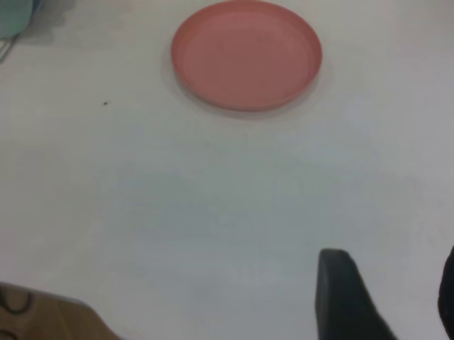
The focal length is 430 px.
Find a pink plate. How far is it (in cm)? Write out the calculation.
Location: (248, 56)
Edges: (172, 55), (321, 55)
Span in pixels = 321 - 172 = 149 px
Real span ~ 20.1 cm
Depth = focal length * real span / span in pixels = 430 * 20.1 / 149 = 58.0 cm
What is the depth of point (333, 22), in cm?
63.6
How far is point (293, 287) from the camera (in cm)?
43.2
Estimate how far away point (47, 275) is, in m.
0.439
